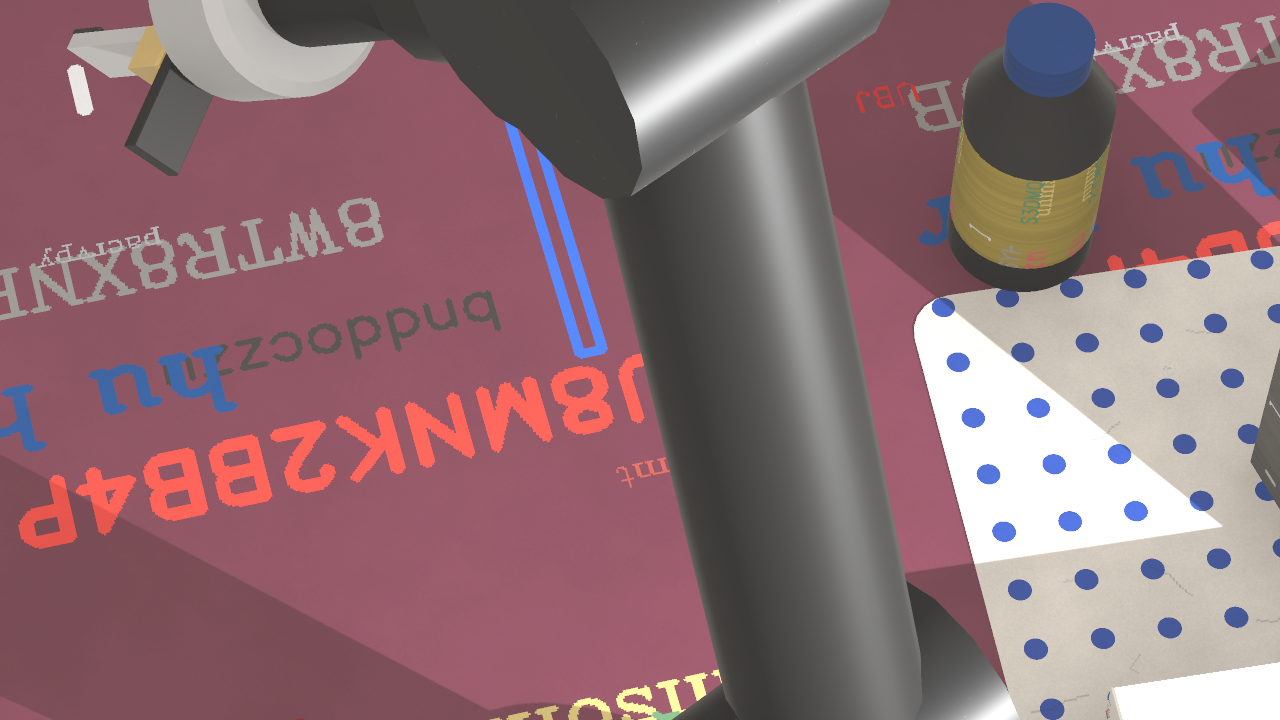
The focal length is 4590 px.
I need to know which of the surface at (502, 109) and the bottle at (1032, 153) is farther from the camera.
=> bottle at (1032, 153)
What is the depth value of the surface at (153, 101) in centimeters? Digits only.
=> 143
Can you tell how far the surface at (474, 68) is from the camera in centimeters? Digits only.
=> 132
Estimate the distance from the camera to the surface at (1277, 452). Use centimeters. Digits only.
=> 156
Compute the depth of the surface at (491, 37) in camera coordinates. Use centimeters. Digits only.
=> 116
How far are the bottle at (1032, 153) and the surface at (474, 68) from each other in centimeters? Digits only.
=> 30
